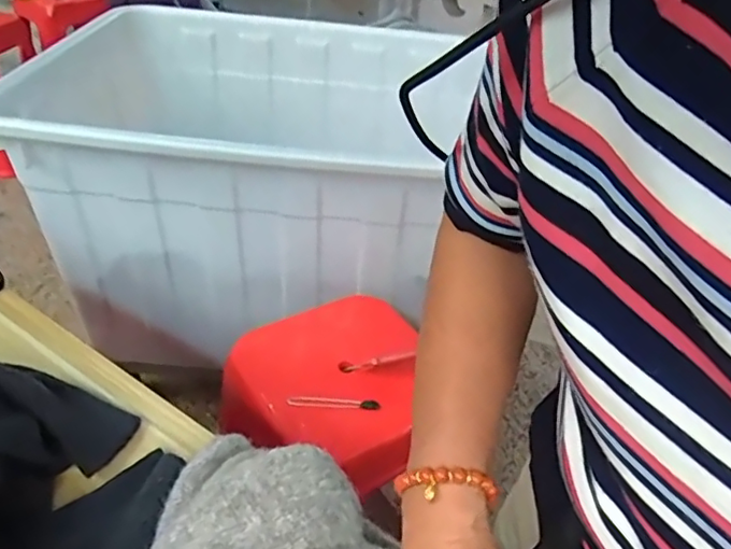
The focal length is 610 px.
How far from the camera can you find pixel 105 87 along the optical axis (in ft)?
4.12

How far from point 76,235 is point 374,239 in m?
0.54

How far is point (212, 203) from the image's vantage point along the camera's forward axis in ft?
3.33

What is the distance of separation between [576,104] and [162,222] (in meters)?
0.94

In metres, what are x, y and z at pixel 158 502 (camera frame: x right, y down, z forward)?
(-0.165, 0.181, 0.491)

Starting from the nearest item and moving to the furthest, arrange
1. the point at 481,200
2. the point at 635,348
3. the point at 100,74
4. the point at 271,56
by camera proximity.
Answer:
the point at 635,348
the point at 481,200
the point at 100,74
the point at 271,56

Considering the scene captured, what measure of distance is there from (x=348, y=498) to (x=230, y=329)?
32.76 inches

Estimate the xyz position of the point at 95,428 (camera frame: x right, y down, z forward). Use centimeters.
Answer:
(-24.2, 13.8, 55.2)

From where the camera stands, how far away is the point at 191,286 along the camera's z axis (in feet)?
3.91

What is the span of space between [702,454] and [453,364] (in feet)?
0.51

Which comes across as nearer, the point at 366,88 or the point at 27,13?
the point at 366,88

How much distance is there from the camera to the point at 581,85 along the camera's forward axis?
229mm

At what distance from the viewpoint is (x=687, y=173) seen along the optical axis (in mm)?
197

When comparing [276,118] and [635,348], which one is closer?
[635,348]

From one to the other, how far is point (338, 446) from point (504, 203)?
1.931 feet

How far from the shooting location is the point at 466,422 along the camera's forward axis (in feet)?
1.13

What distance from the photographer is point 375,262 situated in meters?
1.10

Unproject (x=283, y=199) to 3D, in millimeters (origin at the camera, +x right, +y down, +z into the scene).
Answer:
(-136, -125, 1010)

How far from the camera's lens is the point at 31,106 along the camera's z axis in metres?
1.06

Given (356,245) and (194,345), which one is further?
(194,345)

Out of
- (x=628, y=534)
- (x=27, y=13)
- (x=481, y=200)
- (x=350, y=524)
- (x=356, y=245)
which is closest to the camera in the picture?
(x=628, y=534)

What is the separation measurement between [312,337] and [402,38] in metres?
0.86

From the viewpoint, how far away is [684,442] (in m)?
0.23
